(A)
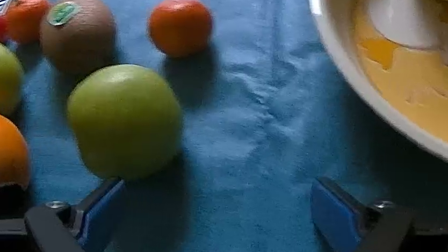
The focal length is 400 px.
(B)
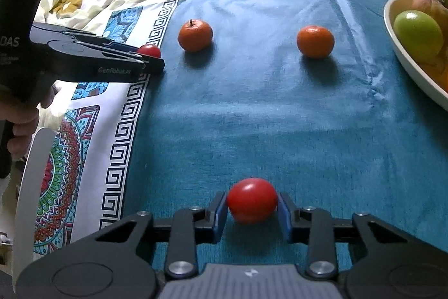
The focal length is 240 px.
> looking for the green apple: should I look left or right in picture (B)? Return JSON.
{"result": "right"}
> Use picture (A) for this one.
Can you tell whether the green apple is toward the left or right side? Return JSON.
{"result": "left"}
